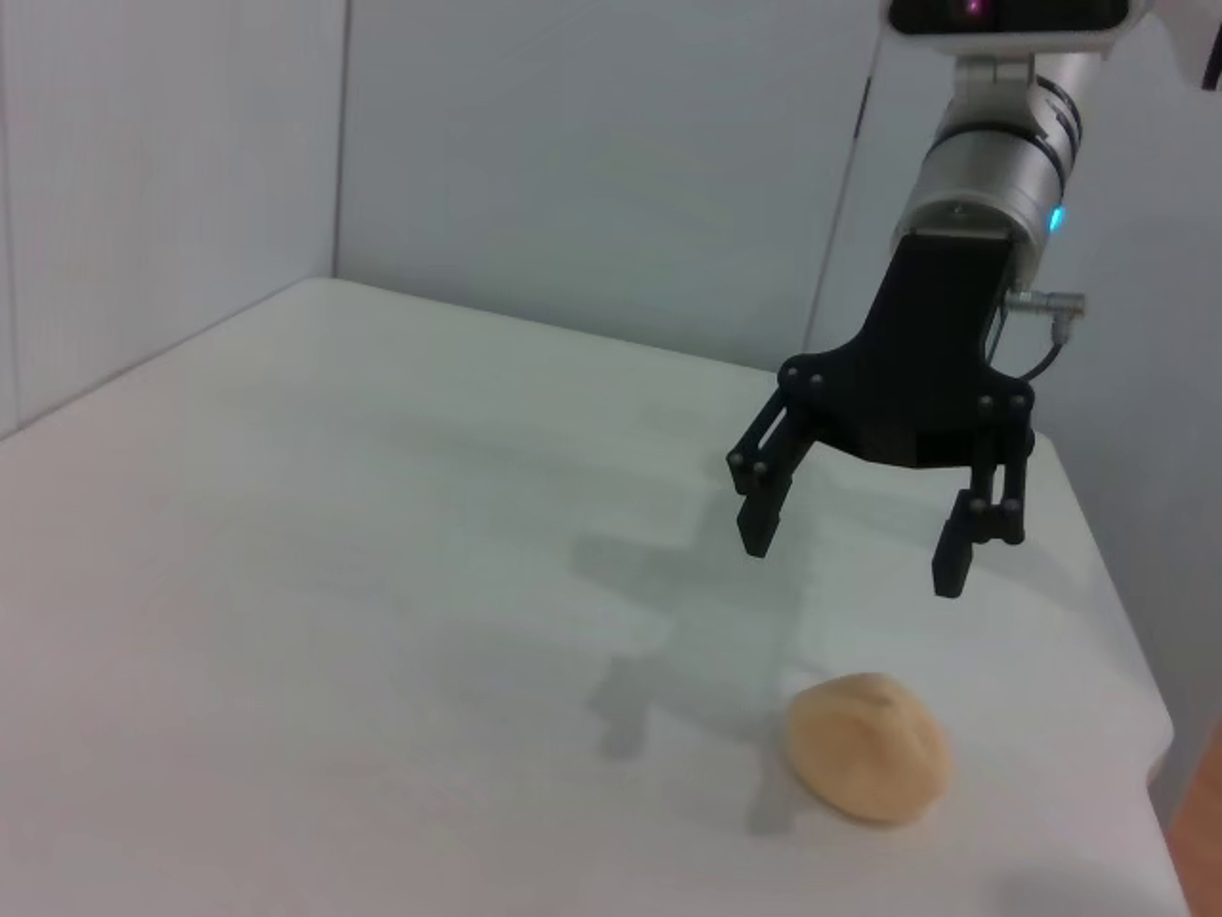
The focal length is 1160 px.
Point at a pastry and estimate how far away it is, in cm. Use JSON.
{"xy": [869, 747], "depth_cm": 43.1}
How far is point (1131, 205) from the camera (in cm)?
81.5
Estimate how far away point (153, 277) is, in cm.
69.3
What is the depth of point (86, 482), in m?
0.567
